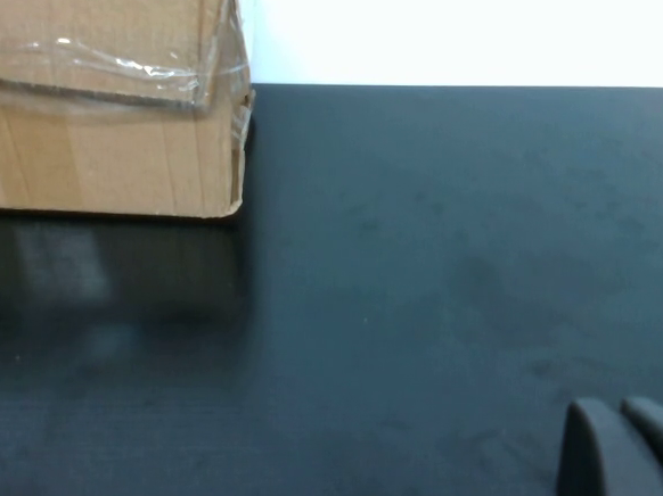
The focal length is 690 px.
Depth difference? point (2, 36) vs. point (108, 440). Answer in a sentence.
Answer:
The difference in camera distance, point (2, 36) minus point (108, 440), is 6.2 cm.
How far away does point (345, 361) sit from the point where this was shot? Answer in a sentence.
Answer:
By my estimate, point (345, 361) is 31.4 cm from the camera.
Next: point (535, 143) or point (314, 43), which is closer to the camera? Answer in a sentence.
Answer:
Comparing point (535, 143) with point (314, 43), the nearer to the camera is point (535, 143).
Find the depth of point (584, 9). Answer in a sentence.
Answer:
The camera sees point (584, 9) at a depth of 57.7 cm.
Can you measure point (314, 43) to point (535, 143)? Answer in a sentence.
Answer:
From point (314, 43) to point (535, 143) it is 20.4 cm.
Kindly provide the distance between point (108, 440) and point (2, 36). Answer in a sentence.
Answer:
The Euclidean distance from point (108, 440) to point (2, 36) measures 19.9 cm.
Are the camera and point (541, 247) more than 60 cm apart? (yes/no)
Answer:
no
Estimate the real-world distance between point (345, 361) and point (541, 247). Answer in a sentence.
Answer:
The actual distance between point (345, 361) and point (541, 247) is close to 15.0 cm.
